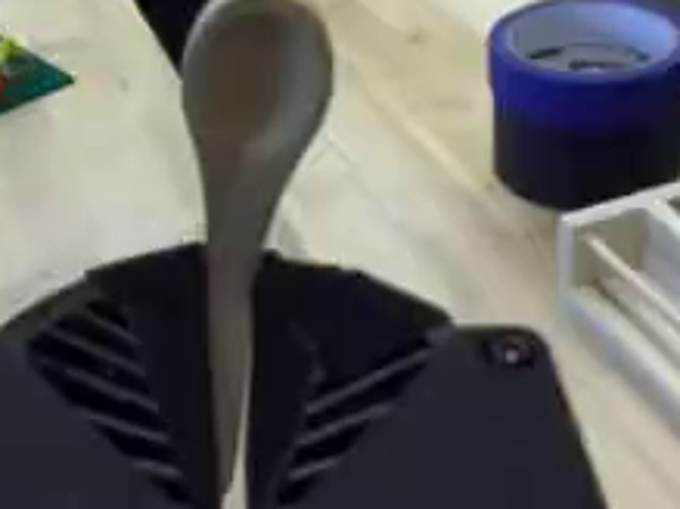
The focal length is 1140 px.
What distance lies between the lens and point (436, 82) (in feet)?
2.242

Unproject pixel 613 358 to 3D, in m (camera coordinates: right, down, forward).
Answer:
(0.109, 0.041, 0.478)

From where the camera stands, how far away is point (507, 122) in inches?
22.10

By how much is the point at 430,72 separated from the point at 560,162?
0.552ft

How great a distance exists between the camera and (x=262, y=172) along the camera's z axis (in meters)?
0.171

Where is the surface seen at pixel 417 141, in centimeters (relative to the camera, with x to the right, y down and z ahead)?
(4.2, -6.3, 63.0)

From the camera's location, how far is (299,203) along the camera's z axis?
589 mm

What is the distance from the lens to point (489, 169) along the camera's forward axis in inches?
23.68

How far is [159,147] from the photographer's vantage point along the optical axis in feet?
2.111

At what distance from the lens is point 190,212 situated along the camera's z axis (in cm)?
58.7

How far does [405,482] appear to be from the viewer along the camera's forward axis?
126 millimetres

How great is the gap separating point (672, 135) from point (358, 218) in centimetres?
15.3

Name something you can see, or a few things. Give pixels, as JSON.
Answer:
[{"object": "pale wooden spoon", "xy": [246, 184]}]
